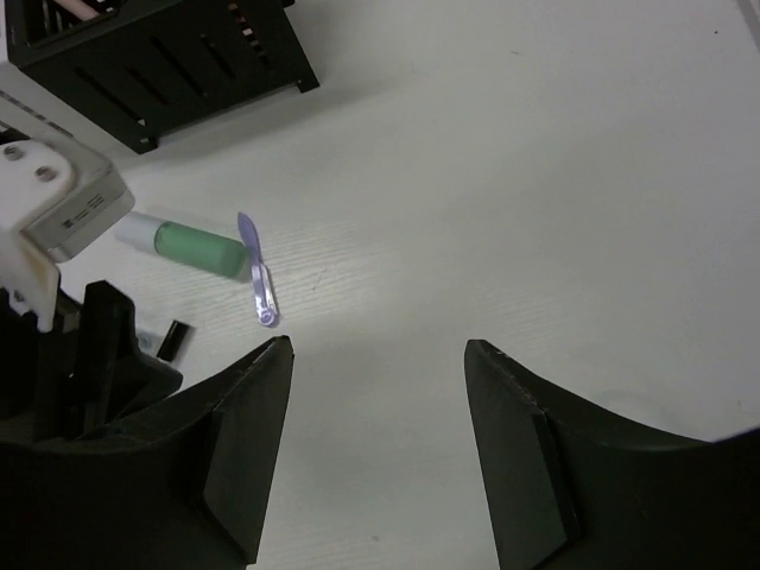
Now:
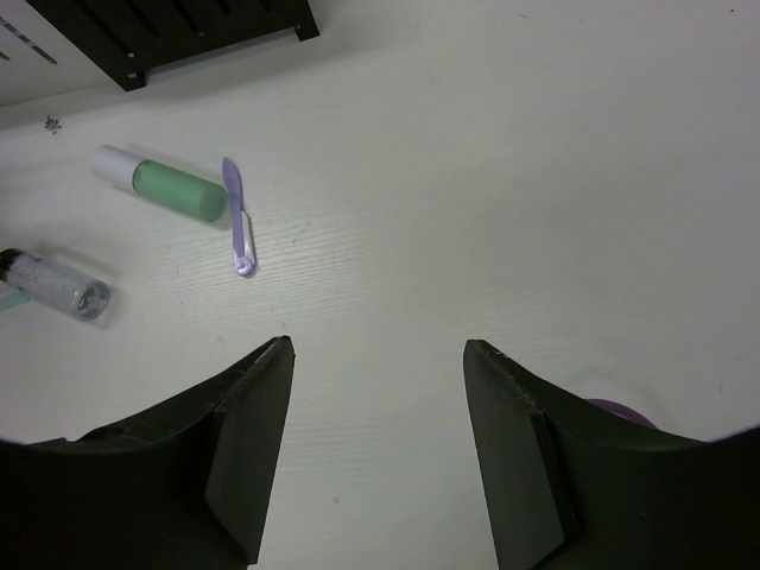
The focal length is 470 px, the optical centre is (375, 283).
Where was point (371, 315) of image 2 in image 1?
[394, 355]
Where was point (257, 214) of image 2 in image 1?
[275, 265]
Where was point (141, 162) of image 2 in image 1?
[161, 224]
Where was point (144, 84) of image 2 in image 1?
[155, 147]
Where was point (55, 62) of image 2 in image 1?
[70, 134]
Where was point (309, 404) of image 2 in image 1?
[342, 446]
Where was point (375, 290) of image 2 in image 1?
[396, 330]
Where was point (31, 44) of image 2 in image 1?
[47, 121]
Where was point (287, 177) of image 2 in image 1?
[301, 226]
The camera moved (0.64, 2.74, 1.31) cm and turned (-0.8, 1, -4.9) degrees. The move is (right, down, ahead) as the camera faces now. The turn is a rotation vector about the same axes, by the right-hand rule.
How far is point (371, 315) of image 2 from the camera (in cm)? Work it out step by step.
Same point in image 1: (394, 355)
Lens distortion: small
Without the rotation = (394, 355) rotated by (0.8, -1, 4.9) degrees = (380, 349)
Parallax in y = 349 - 315 = 34 px
Pixels from centre = 349 - 283 = 66 px
Depth = (focal length * move down - pixels from centre * move ahead) / parallax = (470 * 2.74 - 66 * 1.31) / 34 = (1287.8 - 86.46) / 34 = 1201.34 / 34 = 35.3 cm
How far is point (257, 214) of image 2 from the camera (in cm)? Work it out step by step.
Same point in image 1: (275, 265)
Lens distortion: small
Without the rotation = (275, 265) rotated by (0.8, -1, 4.9) degrees = (269, 249)
Parallax in y = 249 - 214 = 35 px
Pixels from centre = 249 - 283 = -34 px
Depth = (focal length * move down - pixels from centre * move ahead) / parallax = (470 * 2.74 - (-34) * 1.31) / 35 = (1287.8 - (-44.54)) / 35 = 1332.34 / 35 = 38.1 cm
